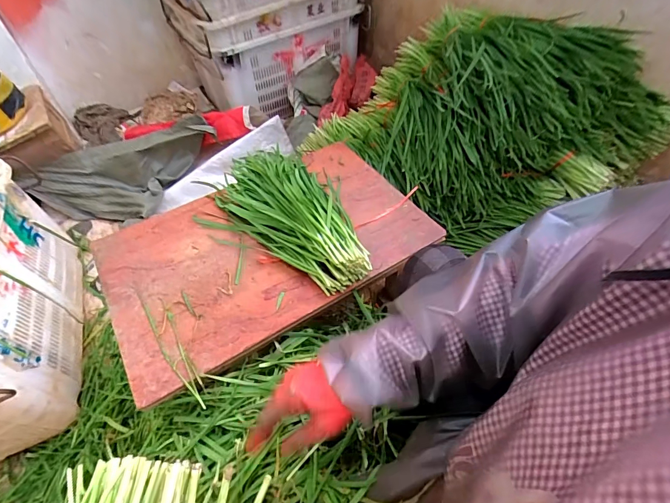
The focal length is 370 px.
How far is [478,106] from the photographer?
34.38 inches

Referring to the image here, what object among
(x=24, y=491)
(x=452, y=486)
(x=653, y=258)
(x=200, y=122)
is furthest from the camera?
(x=200, y=122)

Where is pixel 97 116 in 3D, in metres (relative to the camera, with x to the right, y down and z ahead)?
(-1.080, -0.615, 1.696)

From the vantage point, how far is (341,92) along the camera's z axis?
145.4 centimetres

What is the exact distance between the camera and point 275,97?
5.310 feet

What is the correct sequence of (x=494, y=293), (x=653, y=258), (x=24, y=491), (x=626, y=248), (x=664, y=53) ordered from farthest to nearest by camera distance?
1. (x=664, y=53)
2. (x=24, y=491)
3. (x=494, y=293)
4. (x=626, y=248)
5. (x=653, y=258)

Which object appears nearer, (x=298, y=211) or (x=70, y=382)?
(x=298, y=211)

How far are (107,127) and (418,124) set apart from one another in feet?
4.666

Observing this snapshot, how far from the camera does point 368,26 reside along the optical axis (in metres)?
1.475

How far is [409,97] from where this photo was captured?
101.2cm

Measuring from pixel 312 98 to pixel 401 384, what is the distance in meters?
1.371

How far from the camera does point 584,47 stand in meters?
0.934

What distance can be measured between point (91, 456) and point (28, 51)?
61.06 inches

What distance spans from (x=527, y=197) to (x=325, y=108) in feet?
2.831

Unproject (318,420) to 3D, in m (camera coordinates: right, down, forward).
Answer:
(-0.017, 0.169, 0.373)

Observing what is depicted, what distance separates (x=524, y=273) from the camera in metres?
0.357

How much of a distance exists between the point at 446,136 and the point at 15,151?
1366mm

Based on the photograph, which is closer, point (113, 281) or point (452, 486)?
point (452, 486)

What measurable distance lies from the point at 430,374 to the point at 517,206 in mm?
734

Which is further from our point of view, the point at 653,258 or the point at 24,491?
the point at 24,491

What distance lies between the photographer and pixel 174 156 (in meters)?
1.457

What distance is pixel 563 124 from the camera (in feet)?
2.855

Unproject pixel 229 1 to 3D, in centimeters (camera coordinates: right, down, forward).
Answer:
(-37.5, -88.7, 132.6)
